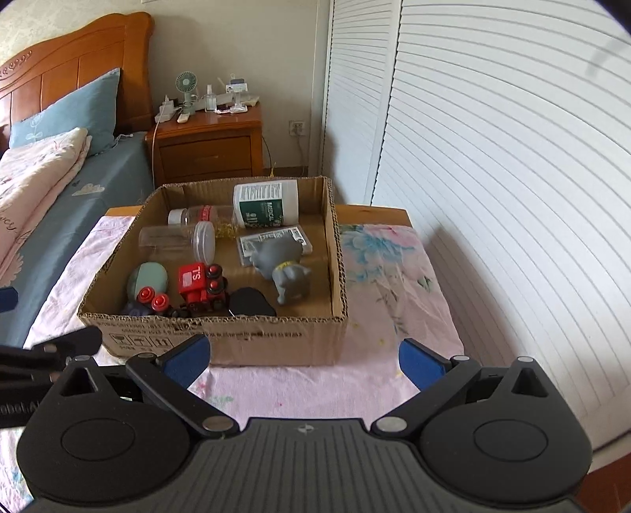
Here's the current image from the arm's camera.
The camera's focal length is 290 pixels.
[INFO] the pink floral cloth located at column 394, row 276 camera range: 35.8 cm.
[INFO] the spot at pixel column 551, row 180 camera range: 25.1 cm.
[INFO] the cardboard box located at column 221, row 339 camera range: 23.0 cm.
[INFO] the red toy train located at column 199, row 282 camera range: 28.6 cm.
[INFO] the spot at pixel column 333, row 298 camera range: 29.3 cm.
